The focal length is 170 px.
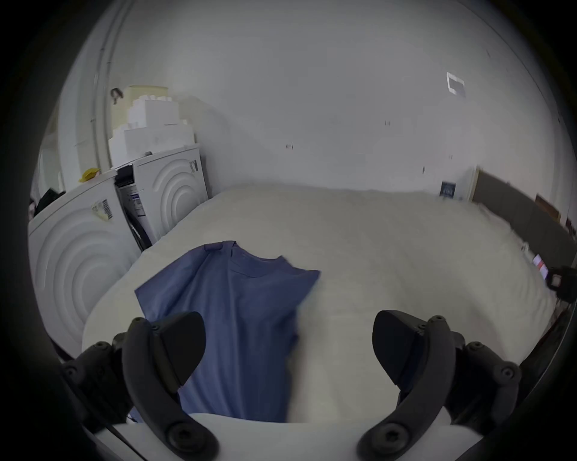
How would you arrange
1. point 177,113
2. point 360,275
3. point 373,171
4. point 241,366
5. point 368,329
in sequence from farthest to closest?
point 373,171, point 177,113, point 360,275, point 368,329, point 241,366

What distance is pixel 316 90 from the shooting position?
81.3 centimetres

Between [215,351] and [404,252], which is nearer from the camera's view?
[215,351]

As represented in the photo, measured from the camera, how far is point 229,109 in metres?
0.920

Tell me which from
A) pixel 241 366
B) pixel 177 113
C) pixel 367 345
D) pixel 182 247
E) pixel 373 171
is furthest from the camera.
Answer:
pixel 373 171

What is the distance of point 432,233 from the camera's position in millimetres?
534

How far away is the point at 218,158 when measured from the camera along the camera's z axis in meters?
1.105

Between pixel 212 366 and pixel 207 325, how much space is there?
0.295ft

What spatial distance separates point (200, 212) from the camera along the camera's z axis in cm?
74.6

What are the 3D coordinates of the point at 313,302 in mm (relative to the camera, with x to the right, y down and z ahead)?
(53, 153, 342)

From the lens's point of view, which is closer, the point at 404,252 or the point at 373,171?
the point at 404,252

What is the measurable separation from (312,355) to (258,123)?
1.193m

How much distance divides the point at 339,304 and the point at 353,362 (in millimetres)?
131

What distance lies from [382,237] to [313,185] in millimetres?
709

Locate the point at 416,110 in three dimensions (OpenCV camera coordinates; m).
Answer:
(0.867, -0.820, 0.747)

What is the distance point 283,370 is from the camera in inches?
8.71

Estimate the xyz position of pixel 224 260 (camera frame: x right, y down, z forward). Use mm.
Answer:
(-183, 83, 455)

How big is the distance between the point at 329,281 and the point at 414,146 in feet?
3.812

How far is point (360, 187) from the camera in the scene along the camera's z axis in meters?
1.097

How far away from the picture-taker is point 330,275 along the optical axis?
0.406 m

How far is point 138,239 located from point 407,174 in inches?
65.53

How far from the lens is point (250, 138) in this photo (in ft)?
3.347

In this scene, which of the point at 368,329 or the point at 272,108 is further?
the point at 272,108
